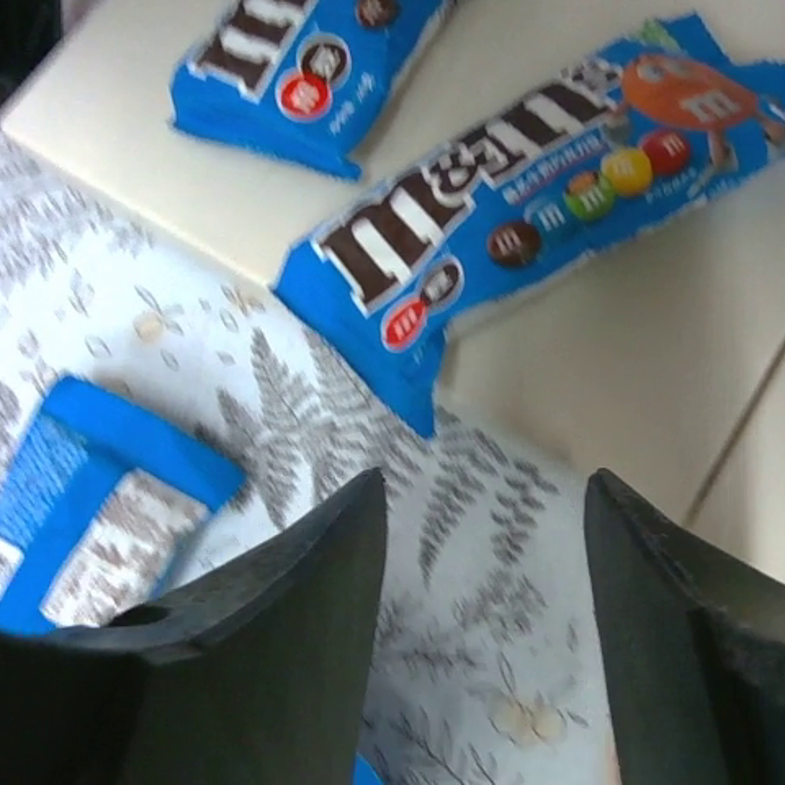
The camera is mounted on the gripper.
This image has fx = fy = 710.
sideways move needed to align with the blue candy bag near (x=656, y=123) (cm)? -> right 3.8 cm
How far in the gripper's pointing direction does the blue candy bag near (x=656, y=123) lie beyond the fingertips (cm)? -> 6.6 cm
